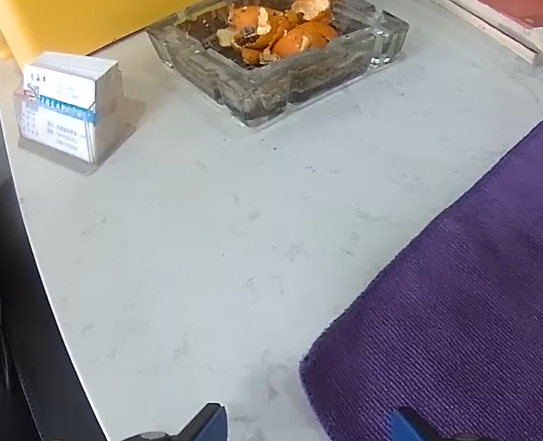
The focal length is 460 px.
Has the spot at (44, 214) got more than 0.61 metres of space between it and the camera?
nope
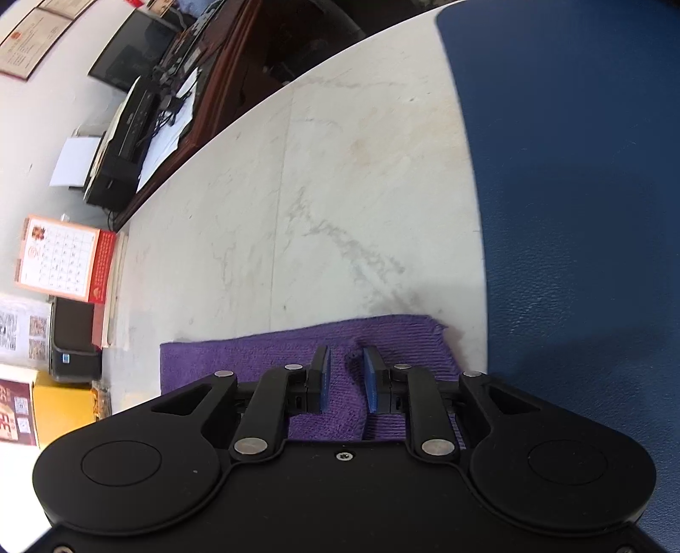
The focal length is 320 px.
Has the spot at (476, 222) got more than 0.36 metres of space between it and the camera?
nope
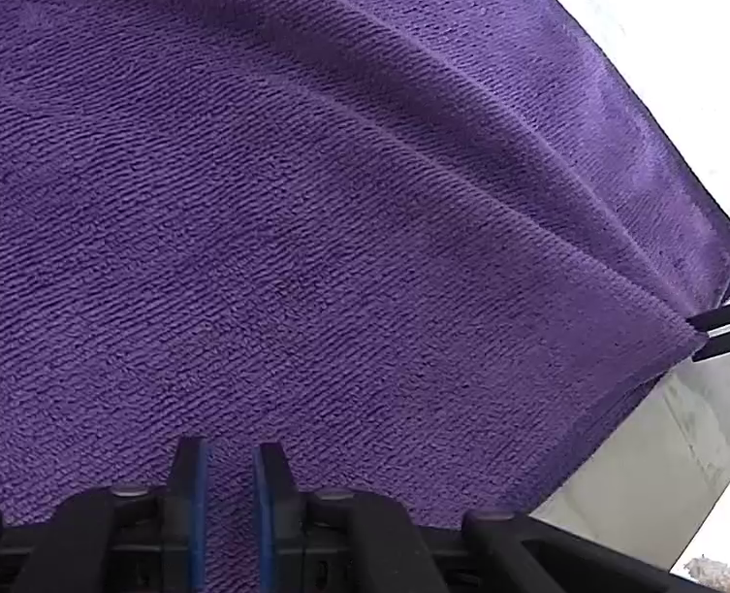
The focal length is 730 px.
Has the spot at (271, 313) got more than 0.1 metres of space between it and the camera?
yep
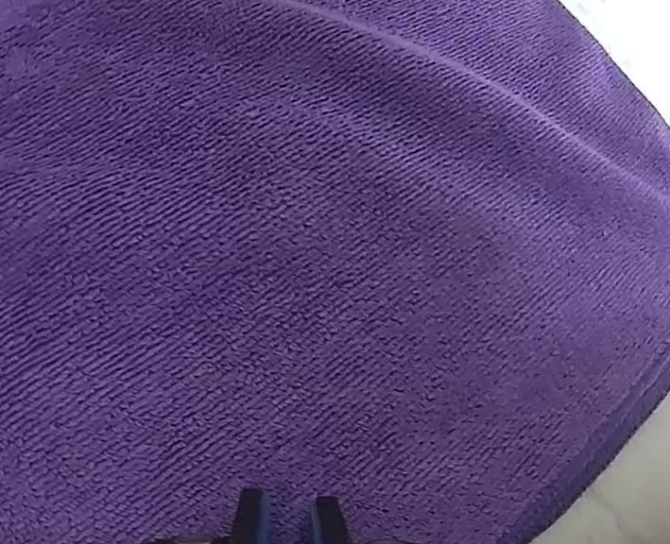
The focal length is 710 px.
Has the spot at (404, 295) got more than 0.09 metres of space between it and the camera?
yep
